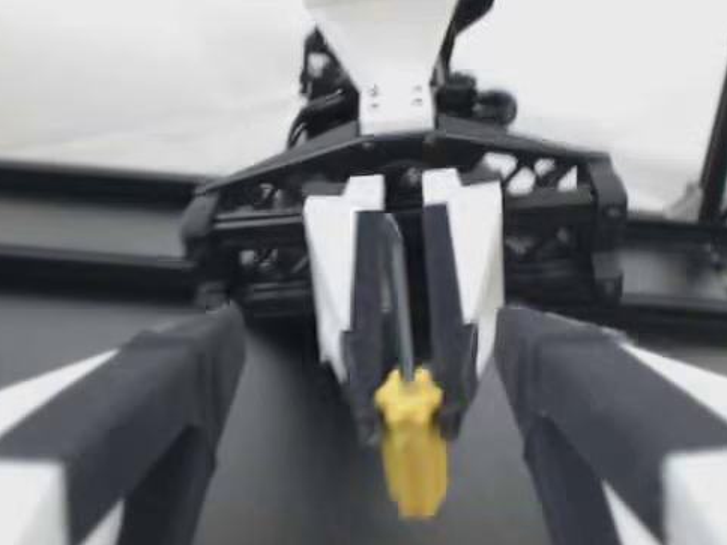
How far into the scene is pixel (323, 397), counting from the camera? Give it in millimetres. 579
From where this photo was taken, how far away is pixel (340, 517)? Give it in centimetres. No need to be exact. 48
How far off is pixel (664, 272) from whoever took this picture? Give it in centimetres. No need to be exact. 77
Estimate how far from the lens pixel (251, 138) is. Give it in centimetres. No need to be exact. 95
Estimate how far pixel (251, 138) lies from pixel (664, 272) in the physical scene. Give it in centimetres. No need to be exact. 42
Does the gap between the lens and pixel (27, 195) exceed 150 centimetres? No
